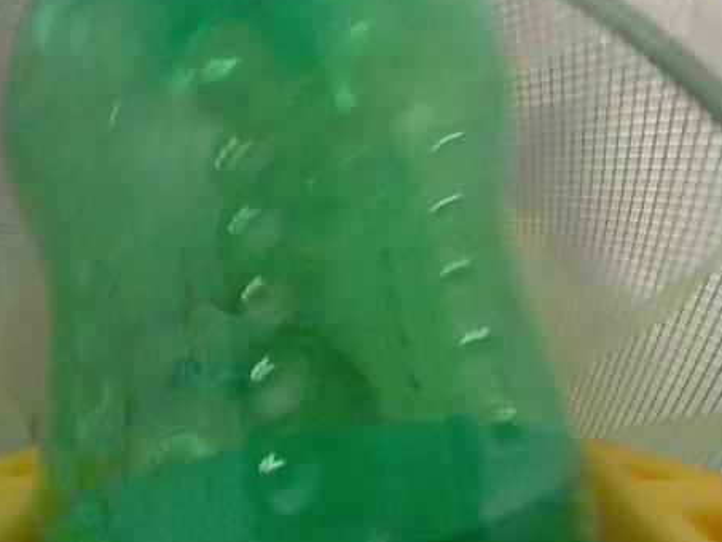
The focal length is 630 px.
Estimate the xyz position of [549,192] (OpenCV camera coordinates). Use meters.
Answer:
(0.060, -0.025, 0.203)

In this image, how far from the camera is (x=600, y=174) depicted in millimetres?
188

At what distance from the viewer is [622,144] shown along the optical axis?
18.0 centimetres

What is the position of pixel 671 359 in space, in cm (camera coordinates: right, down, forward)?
(8.9, 2.5, 18.5)

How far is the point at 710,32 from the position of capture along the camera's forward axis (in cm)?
16.0

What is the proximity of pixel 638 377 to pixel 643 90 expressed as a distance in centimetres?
8.6

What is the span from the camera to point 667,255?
180mm

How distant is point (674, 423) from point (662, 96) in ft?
0.301

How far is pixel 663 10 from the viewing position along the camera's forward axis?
6.36 inches

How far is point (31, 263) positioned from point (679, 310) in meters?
0.207

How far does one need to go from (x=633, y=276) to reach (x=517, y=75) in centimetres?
6.9

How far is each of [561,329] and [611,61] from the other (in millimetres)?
91

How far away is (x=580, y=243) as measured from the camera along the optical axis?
0.202 metres

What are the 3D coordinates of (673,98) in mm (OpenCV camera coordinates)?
(83, -46, 167)

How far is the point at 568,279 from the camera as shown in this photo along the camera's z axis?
21.2 cm

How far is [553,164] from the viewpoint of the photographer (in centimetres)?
19.7

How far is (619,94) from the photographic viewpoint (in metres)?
0.175
